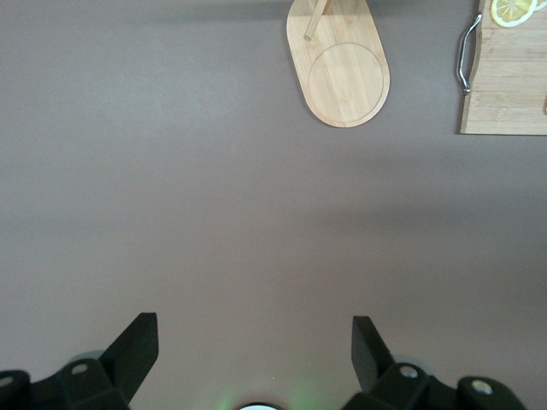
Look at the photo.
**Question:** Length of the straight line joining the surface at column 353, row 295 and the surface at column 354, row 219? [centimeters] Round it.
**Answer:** about 15 cm

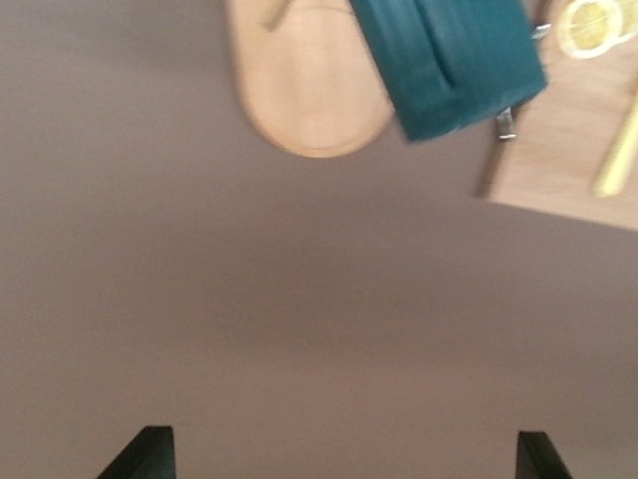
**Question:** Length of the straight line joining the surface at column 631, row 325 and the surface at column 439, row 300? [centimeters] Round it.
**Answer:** about 28 cm

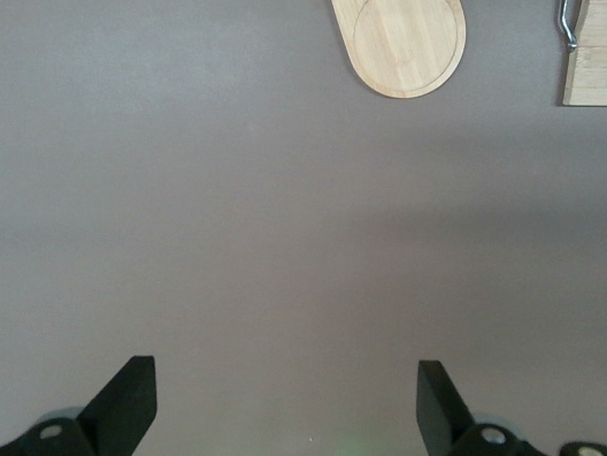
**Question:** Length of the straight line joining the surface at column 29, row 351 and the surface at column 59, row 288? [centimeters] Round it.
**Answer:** about 12 cm

